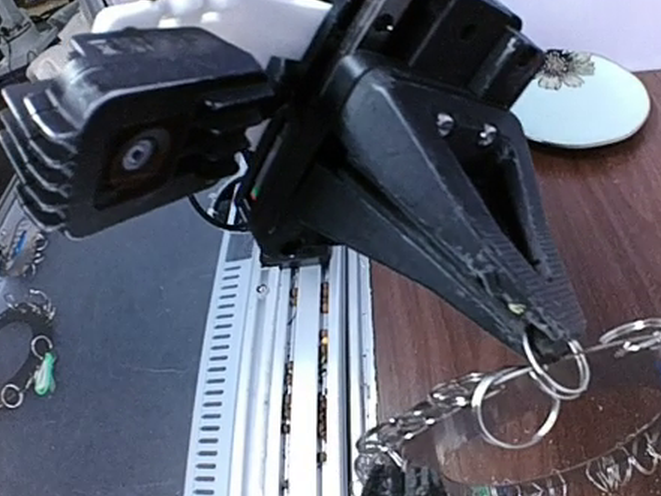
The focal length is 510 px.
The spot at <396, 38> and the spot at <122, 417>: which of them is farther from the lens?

spot at <122, 417>

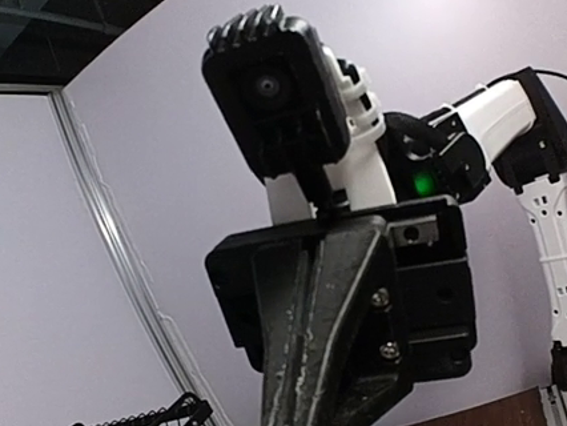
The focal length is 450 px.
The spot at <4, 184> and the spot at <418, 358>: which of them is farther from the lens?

spot at <4, 184>

